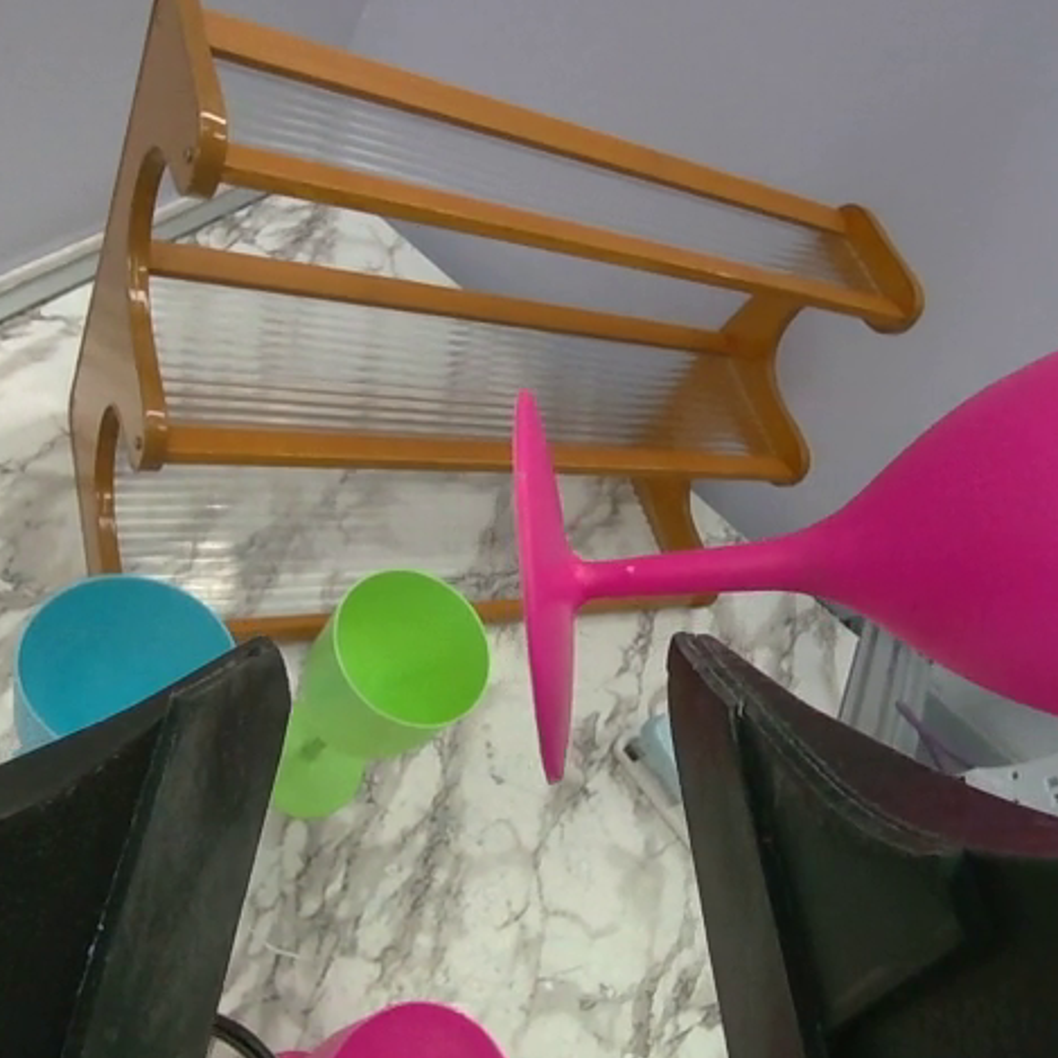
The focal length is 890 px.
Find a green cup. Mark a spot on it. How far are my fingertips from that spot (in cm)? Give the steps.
Where the fingertips would meet: pixel (475, 654), depth ~ 14.9 cm
Green cup: pixel (398, 666), depth ~ 49.5 cm
Ahead = object depth - fingertip depth = 49.5 - 14.9 = 34.6 cm
Right of the fingertips ~ -6.0 cm
Down from the fingertips ~ 5.0 cm
Straight-line distance = sqrt(ahead**2 + right**2 + down**2) = sqrt(34.6**2 + (-6.0)**2 + 5.0**2) = 35.5 cm
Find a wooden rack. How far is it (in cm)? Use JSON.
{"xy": [657, 402], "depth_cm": 68.4}
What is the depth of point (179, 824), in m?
0.10
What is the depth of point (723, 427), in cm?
70.4
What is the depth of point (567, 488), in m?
0.79
